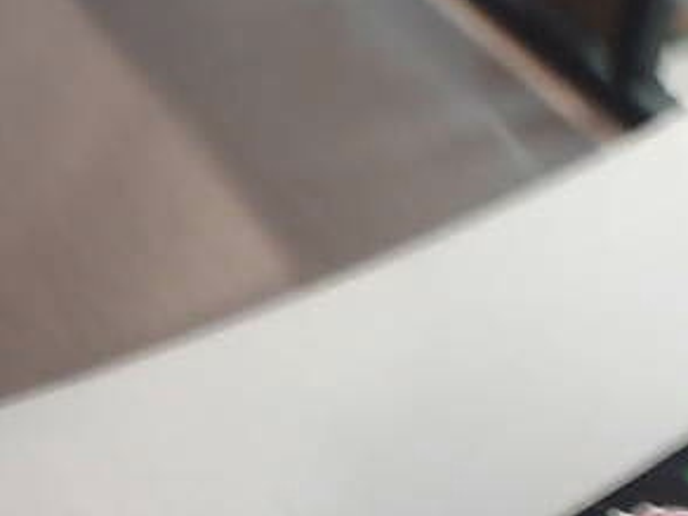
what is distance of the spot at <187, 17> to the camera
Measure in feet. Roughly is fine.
7
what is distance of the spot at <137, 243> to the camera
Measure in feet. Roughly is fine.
5
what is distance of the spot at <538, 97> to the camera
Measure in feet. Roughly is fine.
6
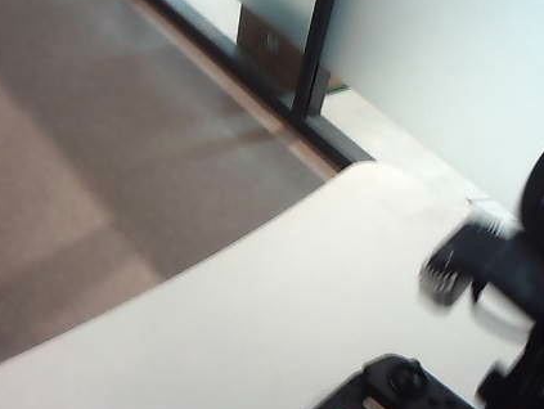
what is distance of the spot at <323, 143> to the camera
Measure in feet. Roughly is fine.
6
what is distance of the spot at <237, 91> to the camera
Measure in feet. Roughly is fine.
7
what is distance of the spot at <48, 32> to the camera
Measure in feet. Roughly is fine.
7
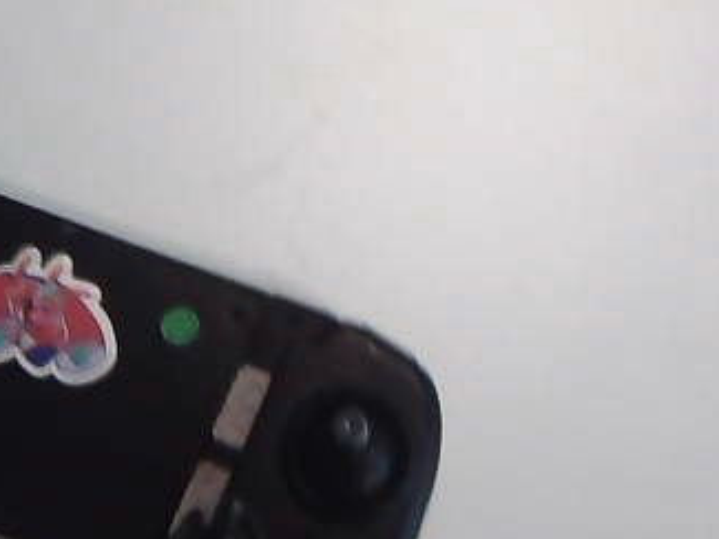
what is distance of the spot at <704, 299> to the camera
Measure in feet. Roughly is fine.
1
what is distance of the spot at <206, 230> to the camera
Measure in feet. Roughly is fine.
1
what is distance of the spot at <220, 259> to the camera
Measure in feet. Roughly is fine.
1
